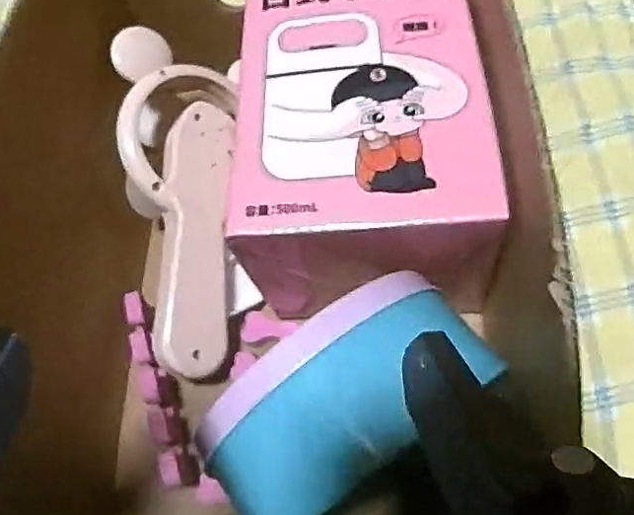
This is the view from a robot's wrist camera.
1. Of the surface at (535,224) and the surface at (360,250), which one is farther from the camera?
surface at (360,250)
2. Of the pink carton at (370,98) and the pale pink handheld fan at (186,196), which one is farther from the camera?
pale pink handheld fan
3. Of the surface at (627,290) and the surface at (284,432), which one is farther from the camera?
surface at (627,290)
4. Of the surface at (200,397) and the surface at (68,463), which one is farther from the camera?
surface at (200,397)
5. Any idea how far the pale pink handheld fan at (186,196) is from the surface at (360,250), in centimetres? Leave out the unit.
10.3
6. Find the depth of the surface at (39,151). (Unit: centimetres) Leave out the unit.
23.6
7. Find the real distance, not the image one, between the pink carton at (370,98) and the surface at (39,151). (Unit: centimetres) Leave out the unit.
13.9
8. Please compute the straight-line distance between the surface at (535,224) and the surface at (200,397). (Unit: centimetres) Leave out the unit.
18.9
